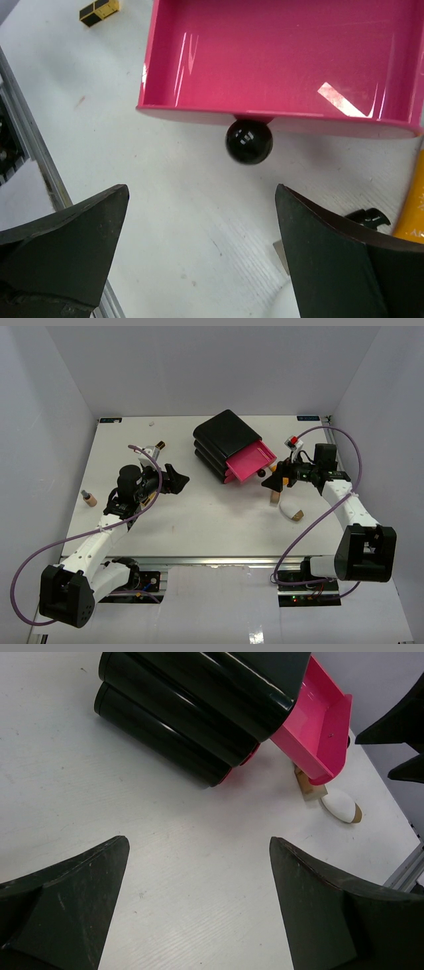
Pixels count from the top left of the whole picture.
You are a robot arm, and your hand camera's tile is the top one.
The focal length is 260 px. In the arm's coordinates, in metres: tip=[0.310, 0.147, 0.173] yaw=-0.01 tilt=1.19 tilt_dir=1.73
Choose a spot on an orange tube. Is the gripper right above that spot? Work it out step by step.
Orange tube: pixel (412, 207)
Going straight down, the gripper lands at: (260, 213)
Error right in the image ≈ 0.138 m
Error up in the image ≈ 0.000 m
Image right, in the arm's axes = (cos(yaw), sin(yaw)) = (cos(-0.01), sin(-0.01)) = (1.000, -0.010)
Image up, in the arm's axes = (-sin(yaw), cos(yaw)) = (0.010, 1.000)
Move = error right * image right + error up * image up = 0.138 * (1.000, -0.010) + 0.000 * (0.010, 1.000) = (0.138, -0.001) m
New position = tip + move = (0.310, 0.147) + (0.138, -0.001) = (0.448, 0.146) m
Distance to move = sqrt(0.138^2 + (-0.001)^2) = 0.138 m
Lined up (within 0.02 m)? 0.138 >= 0.02, so no
